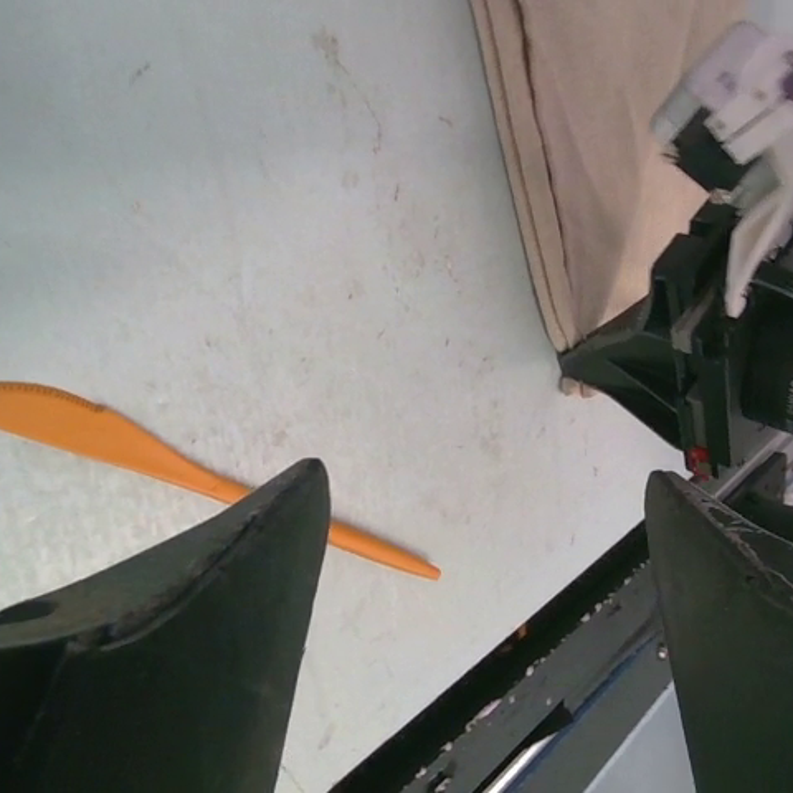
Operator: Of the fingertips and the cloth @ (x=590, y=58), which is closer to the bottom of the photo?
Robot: The fingertips.
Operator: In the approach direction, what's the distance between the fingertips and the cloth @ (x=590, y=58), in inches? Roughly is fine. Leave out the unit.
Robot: 10
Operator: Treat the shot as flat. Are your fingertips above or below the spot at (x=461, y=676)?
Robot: Above.
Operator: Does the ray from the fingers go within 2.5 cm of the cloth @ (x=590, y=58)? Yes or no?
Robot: No.
